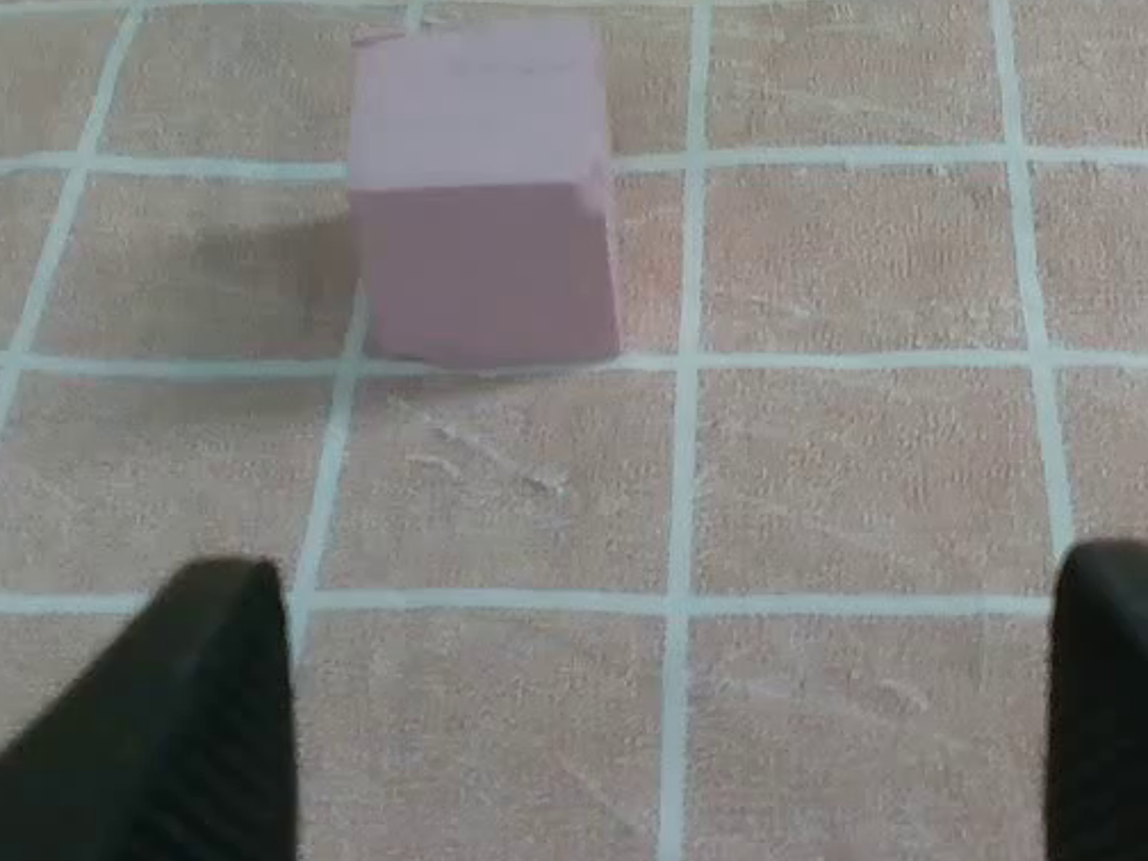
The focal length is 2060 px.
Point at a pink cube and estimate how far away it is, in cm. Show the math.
Pixel: (477, 101)
Edges: (472, 29), (491, 366)
Apparent size = √((491 - 472)² + (366 - 29)²) = 338 px
Physical size ≈ 4.7 cm
Depth = focal length × physical size / apparent size = 2060 × 4.7 / 338 = 28.6 cm
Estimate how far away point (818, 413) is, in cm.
27.9
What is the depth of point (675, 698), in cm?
24.9
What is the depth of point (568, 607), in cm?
26.0
